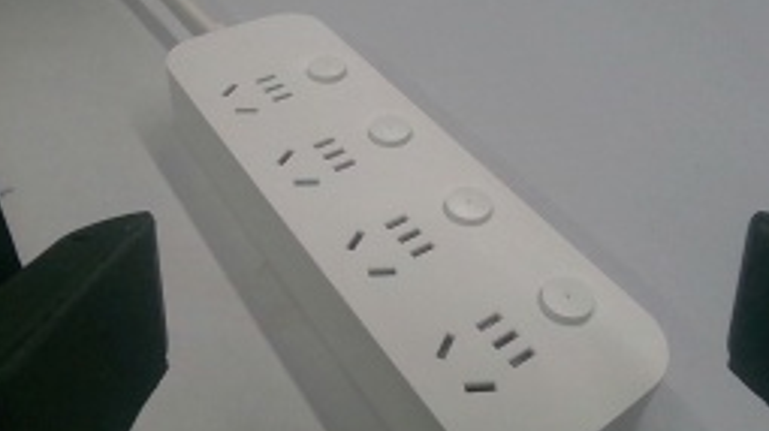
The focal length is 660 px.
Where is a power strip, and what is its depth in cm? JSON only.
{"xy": [499, 351], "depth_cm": 16.7}
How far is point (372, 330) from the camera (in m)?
0.17
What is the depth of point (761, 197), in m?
0.26
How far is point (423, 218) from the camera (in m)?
0.20
